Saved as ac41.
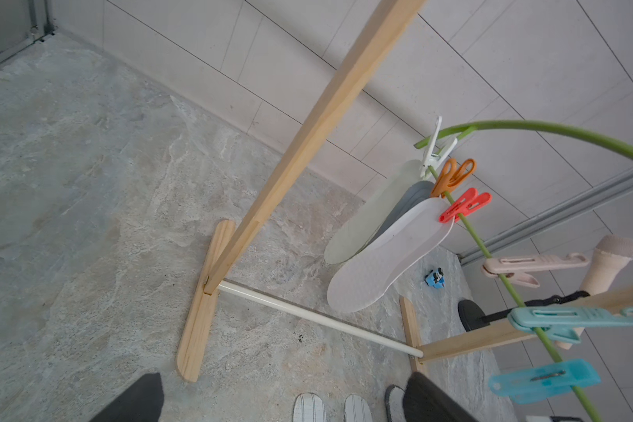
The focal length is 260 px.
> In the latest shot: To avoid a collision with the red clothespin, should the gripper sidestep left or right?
left
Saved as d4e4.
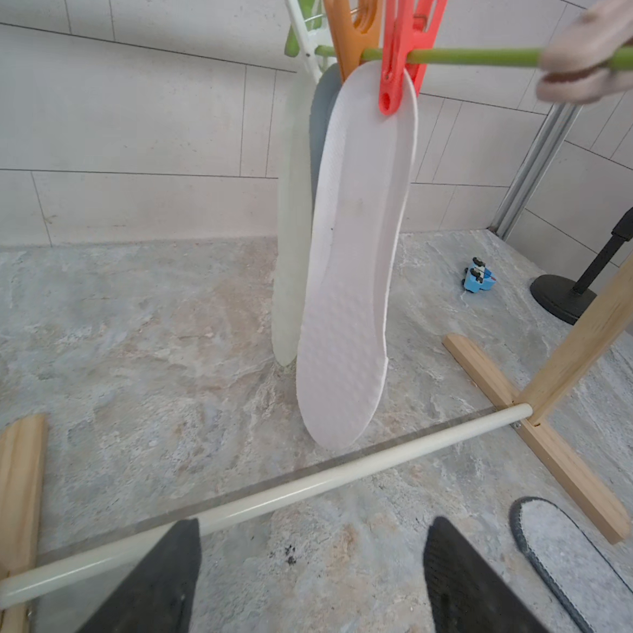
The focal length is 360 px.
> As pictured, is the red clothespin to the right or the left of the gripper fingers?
right
